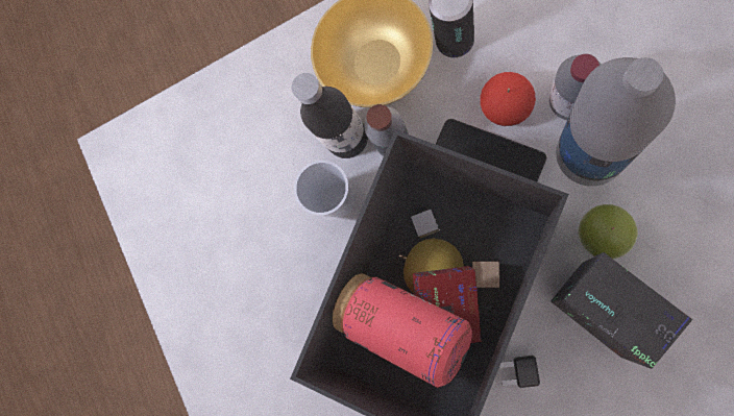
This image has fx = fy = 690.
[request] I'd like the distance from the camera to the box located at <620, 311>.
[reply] 71.5 cm
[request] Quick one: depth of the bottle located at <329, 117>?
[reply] 79.8 cm
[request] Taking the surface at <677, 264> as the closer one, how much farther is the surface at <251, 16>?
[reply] 85.7 cm
